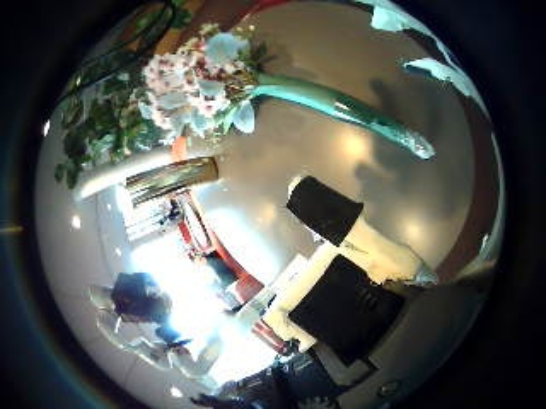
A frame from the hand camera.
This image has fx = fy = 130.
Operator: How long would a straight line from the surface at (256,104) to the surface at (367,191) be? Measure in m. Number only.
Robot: 0.255
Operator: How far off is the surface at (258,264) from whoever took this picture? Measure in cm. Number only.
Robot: 44.3
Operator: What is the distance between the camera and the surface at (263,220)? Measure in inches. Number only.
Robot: 13.1
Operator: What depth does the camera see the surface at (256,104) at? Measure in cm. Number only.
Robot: 22.3
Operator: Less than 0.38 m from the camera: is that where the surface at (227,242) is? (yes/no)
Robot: no
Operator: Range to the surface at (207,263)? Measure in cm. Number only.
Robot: 109.0
